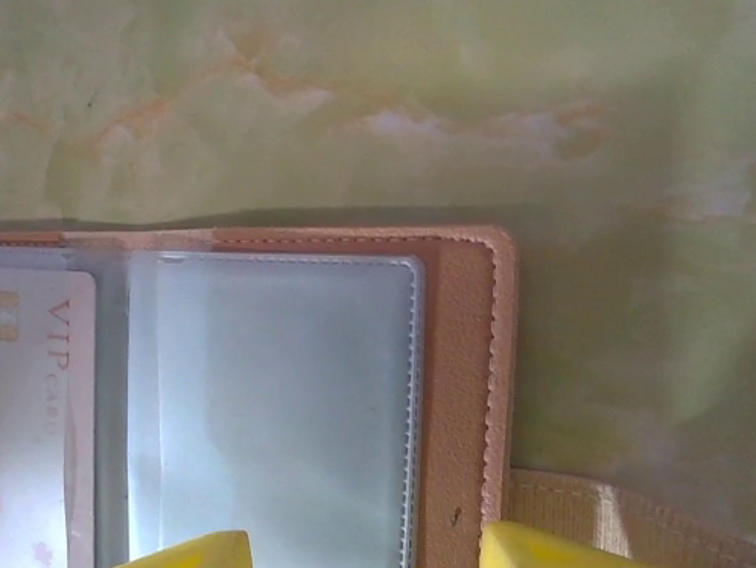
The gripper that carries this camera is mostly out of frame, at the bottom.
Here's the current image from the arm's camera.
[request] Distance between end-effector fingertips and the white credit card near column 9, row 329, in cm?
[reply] I estimate 10.7 cm.
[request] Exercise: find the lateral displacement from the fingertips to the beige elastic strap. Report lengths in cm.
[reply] About 3.9 cm right.
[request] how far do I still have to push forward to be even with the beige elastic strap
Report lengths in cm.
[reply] About 0.7 cm along the axis.
